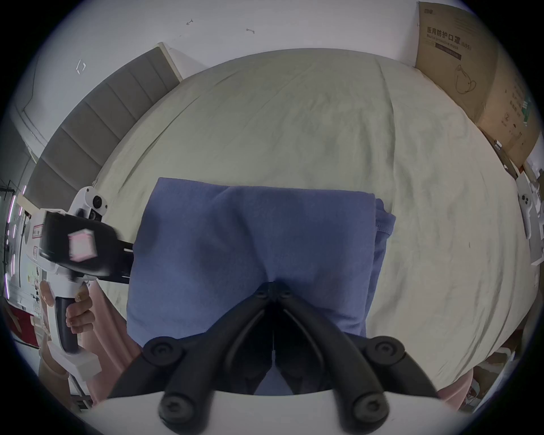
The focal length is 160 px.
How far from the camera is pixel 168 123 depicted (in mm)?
330

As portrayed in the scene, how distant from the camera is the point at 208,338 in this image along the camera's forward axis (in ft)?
0.159

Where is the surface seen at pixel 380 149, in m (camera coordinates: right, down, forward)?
(0.134, -0.084, 0.157)

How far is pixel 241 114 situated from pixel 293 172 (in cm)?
17.2

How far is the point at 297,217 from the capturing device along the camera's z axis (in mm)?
126

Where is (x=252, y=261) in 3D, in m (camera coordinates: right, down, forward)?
(-0.016, 0.036, 0.127)

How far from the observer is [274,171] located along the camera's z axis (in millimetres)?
172

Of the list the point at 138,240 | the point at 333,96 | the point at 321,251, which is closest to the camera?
the point at 321,251

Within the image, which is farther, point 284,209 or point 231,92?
point 231,92

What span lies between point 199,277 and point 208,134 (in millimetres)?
230

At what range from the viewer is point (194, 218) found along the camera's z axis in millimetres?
153

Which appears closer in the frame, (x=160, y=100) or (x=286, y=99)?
(x=286, y=99)

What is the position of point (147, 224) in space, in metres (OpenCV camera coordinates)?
(-0.169, 0.009, 0.177)

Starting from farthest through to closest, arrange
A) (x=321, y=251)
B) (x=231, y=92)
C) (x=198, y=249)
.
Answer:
(x=231, y=92), (x=198, y=249), (x=321, y=251)

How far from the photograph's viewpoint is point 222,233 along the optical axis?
0.142 metres

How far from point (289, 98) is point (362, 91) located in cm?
15.4

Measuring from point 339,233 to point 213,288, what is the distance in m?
0.113

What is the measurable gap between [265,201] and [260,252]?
0.044m

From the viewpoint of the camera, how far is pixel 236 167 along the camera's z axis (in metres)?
0.187

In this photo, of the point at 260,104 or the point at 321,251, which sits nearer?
the point at 321,251

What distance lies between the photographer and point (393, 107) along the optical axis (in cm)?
19.0

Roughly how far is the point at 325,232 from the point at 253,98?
299mm

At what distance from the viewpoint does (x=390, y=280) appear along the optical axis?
0.344 ft
